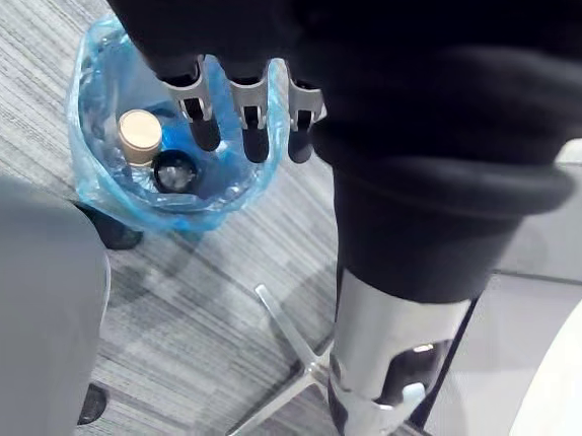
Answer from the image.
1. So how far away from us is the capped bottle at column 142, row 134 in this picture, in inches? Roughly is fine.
18 in.
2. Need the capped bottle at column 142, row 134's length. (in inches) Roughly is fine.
3 in.
